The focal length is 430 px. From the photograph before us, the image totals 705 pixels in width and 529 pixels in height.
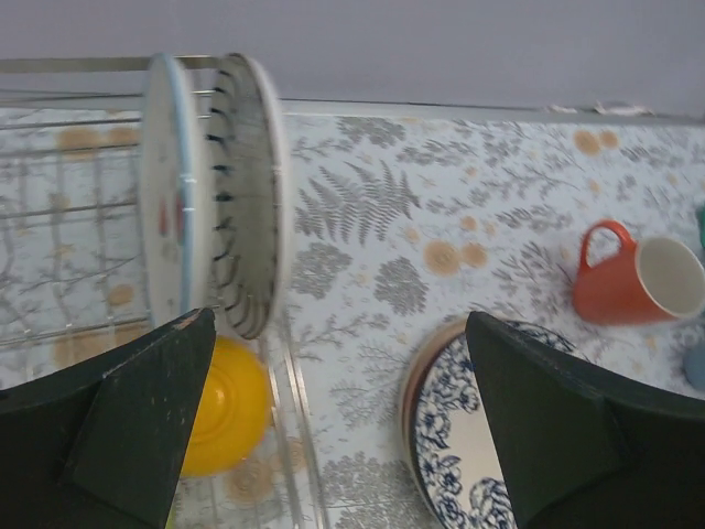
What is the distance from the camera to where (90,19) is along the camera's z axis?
0.38m

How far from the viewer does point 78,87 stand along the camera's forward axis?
427 millimetres

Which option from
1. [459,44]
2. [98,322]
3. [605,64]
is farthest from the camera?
[605,64]

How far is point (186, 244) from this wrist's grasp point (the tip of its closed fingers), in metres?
0.11

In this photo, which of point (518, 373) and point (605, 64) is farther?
point (605, 64)

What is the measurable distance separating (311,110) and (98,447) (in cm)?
46.8

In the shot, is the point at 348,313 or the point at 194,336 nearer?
the point at 194,336

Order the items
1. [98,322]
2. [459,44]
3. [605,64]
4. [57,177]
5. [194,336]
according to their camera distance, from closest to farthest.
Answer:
[194,336] → [98,322] → [57,177] → [459,44] → [605,64]

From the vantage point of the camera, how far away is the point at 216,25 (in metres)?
0.40

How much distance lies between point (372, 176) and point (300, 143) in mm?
88

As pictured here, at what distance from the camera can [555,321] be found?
47.9 cm

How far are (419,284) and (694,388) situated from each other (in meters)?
0.35

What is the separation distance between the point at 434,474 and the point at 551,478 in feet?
0.98

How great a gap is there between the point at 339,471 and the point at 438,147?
372 mm

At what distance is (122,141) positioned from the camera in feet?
1.41

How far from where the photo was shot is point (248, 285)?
305 millimetres

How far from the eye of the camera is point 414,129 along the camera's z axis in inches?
20.38

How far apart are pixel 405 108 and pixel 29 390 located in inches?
20.48

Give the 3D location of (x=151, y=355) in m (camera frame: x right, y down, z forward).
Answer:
(-0.046, 0.021, 0.103)

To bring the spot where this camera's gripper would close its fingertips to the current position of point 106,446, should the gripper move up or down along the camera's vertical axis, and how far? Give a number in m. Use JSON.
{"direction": "down", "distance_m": 0.017}

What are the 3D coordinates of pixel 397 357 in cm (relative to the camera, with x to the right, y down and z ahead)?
(5.2, 8.8, 42.5)

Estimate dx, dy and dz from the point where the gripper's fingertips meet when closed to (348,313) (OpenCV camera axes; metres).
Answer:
(0.006, 0.026, 0.279)

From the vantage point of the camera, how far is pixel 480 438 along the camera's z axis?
385 millimetres

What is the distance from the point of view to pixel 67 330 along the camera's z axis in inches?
14.45

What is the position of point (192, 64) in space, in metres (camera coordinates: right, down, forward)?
(-0.124, -0.167, 0.351)

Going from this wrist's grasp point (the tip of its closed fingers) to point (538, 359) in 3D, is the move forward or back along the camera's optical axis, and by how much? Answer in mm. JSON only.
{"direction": "back", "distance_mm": 51}
